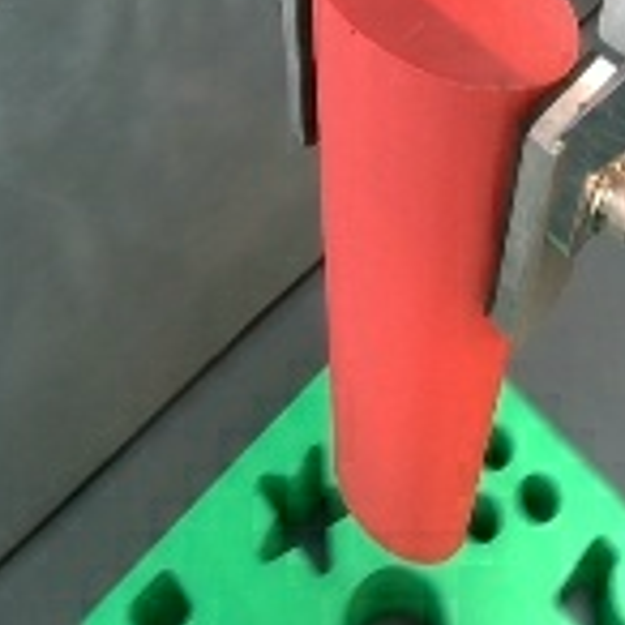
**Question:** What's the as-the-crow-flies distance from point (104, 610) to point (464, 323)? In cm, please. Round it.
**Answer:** around 26 cm

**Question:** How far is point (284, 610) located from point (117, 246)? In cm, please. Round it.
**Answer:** around 20 cm

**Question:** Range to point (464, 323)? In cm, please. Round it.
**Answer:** around 15 cm

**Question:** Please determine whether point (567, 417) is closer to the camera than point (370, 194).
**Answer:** no

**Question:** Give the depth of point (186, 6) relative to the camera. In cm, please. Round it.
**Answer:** around 44 cm

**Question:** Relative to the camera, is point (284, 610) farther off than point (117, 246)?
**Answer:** no

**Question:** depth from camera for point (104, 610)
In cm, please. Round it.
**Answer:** around 34 cm

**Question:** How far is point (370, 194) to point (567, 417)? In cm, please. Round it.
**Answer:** around 32 cm

